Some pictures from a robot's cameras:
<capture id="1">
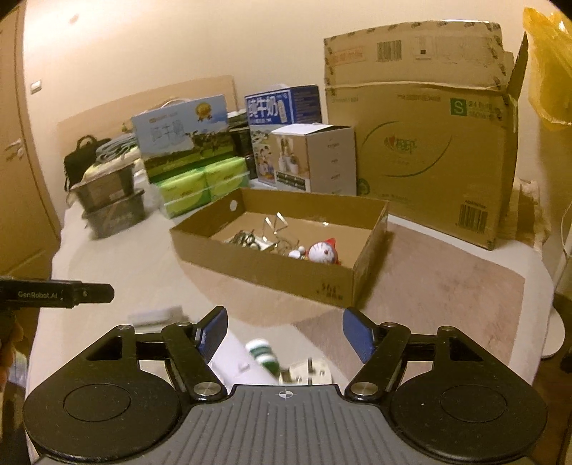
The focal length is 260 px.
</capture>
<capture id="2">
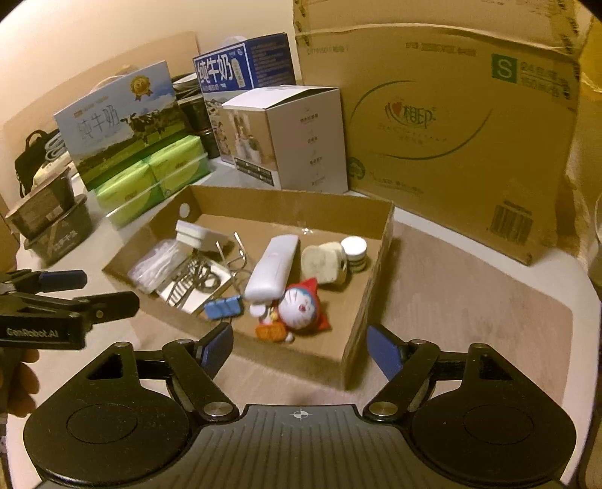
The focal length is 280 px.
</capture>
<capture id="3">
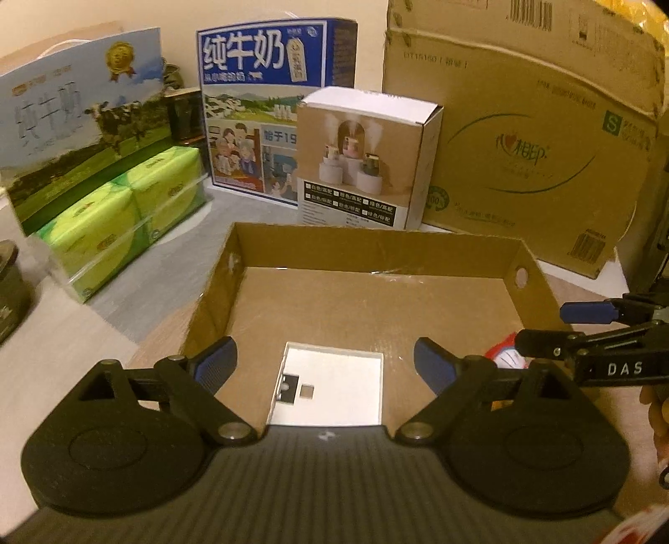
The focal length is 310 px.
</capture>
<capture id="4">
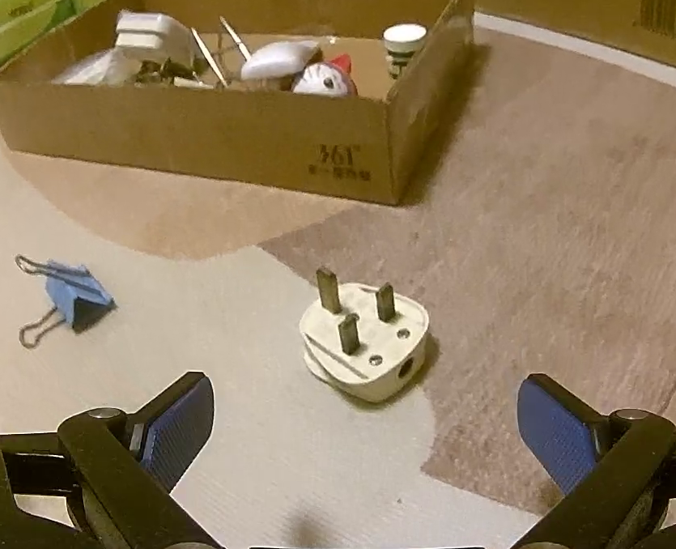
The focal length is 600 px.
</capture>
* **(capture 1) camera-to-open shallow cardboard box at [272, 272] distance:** 364 mm.
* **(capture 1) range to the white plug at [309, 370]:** 240 mm.
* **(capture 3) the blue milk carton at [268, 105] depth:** 387 mm.
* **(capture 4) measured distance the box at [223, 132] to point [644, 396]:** 262 mm.
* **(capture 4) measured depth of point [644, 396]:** 227 mm.
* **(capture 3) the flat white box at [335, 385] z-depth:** 253 mm.
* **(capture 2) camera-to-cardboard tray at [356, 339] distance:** 224 mm.
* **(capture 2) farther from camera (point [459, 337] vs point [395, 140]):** Point [395, 140].
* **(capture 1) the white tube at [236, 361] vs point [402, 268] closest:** The white tube at [236, 361].
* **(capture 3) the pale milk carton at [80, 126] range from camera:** 269 mm.
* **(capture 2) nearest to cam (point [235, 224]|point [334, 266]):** Point [334, 266].
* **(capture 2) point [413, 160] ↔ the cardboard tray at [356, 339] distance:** 261 mm.
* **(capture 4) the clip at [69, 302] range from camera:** 289 mm.
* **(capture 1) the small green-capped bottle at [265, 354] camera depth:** 256 mm.
